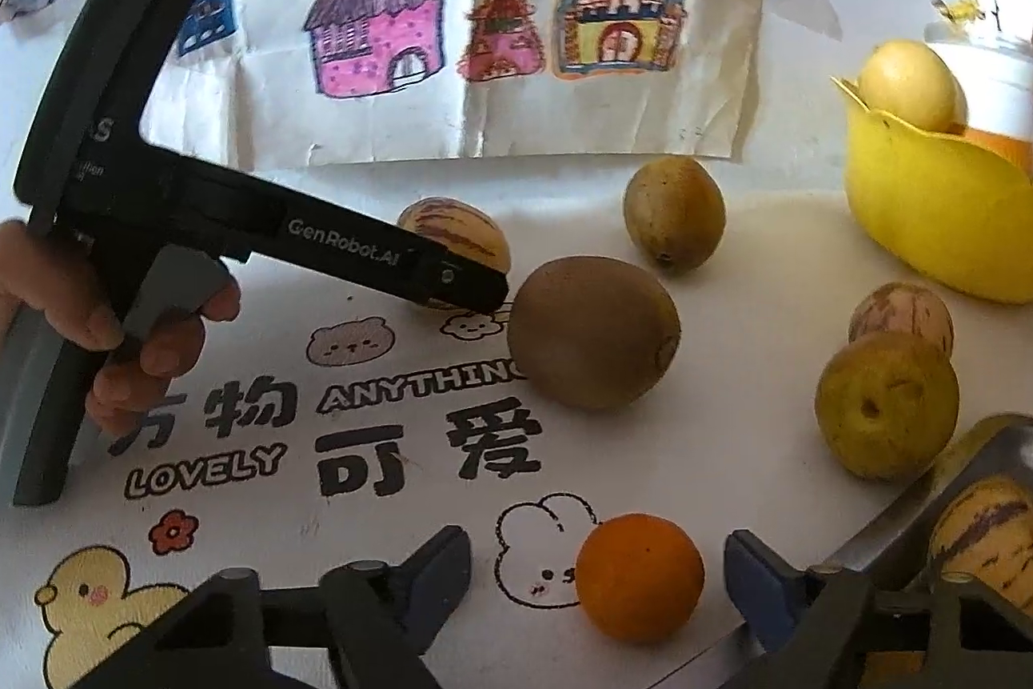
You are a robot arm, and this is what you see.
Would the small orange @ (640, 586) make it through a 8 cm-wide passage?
Yes
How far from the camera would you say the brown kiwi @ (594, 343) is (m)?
0.190 m
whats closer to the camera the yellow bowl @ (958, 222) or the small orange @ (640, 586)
The small orange
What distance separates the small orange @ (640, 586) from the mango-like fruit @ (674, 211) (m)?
0.192 m
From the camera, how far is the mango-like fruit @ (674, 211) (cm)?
27.4 cm
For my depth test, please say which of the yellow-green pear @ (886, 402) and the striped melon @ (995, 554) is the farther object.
The yellow-green pear
